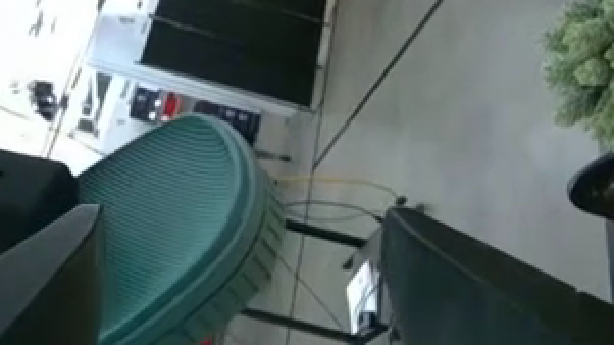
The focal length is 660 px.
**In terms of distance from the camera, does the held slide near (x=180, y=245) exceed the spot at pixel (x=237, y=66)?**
no

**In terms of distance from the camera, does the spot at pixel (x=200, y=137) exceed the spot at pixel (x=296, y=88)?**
no

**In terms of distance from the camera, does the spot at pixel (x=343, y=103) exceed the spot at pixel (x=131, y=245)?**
yes

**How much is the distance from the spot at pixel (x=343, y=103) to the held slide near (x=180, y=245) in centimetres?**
483.2 centimetres

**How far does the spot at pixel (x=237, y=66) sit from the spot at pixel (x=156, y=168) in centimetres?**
503.8 centimetres

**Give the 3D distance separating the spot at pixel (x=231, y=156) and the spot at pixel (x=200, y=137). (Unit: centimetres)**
1.6 centimetres

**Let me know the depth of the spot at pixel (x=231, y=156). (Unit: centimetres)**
19.5 centimetres

